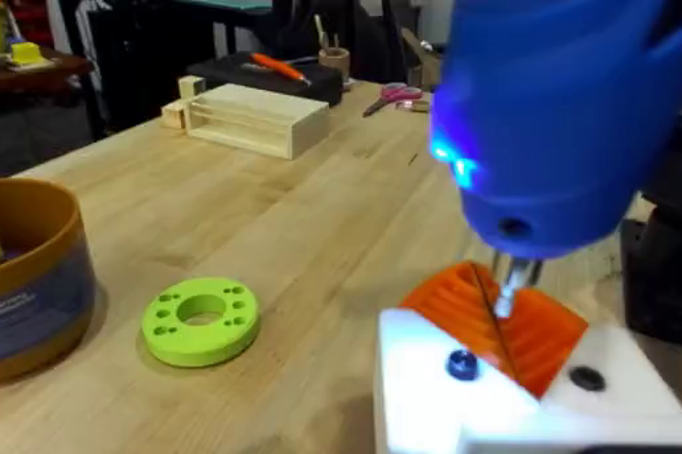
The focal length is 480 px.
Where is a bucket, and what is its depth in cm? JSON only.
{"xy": [11, 283], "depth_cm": 29.5}
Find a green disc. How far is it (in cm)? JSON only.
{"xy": [200, 317], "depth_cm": 39.4}
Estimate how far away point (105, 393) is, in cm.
33.1
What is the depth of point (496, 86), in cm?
8.0
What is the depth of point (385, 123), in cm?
81.8
